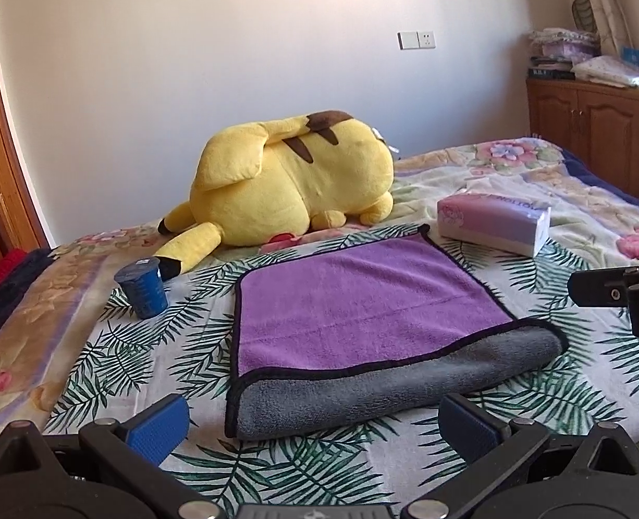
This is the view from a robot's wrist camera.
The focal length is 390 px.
Checking: how far is pixel column 220, row 306 from my camera right now?
A) 1314 mm
B) 281 mm
C) 470 mm
D) 786 mm
C
Give the depth of the folded towel near column 365, row 311 relative to the camera.
A) 234 mm
B) 680 mm
C) 399 mm
D) 137 mm
C
What's the distance to pixel column 120, row 281 from the camera position?
A) 447 mm
B) 244 mm
A
depth from camera for pixel column 426, row 246
A) 513 mm
B) 313 mm
A
does the camera sit more than 570 mm from pixel column 538, row 170
A) Yes
B) No
A
